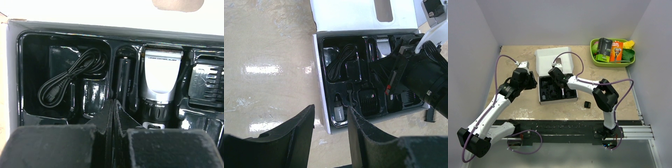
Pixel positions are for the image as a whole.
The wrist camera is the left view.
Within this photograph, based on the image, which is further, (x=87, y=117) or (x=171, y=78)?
(x=87, y=117)

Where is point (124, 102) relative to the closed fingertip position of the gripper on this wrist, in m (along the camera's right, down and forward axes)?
(0.012, 0.000, 0.002)

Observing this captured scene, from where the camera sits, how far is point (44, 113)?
17.0 centimetres

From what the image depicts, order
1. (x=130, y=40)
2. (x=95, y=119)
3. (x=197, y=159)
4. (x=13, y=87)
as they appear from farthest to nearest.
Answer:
(x=13, y=87) > (x=130, y=40) > (x=95, y=119) > (x=197, y=159)

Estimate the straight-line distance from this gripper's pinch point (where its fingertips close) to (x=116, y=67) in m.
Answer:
0.038

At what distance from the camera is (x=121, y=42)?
5.43 inches

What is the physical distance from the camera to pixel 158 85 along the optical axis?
0.147 meters

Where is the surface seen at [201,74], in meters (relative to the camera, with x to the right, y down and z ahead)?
(0.089, -0.012, 0.139)

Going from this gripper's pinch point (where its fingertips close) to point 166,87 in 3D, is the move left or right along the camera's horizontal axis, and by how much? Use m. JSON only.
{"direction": "right", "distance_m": 0.056}

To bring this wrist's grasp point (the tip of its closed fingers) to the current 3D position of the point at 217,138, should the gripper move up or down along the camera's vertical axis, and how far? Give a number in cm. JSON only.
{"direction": "down", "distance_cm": 3.7}

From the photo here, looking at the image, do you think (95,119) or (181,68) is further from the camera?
(181,68)

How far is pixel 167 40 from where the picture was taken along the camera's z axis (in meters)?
0.138

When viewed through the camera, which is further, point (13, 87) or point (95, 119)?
point (13, 87)

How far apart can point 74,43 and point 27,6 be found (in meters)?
0.058

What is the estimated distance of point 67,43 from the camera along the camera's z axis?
0.171m

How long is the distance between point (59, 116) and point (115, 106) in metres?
0.085

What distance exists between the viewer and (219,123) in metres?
0.140

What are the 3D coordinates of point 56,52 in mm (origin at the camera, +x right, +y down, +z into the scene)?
(-80, -46, 189)

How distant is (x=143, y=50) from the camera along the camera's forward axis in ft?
0.466

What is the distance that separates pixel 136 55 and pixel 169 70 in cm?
4.0

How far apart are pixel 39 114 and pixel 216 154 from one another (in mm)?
180

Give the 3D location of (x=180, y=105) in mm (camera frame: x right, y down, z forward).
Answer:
(69, 20, 144)

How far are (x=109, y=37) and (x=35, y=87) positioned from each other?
116 mm

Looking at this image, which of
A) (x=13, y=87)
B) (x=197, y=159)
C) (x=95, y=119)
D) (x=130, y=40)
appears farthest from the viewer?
(x=13, y=87)

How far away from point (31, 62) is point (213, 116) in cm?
21.2

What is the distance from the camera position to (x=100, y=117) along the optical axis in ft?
0.306
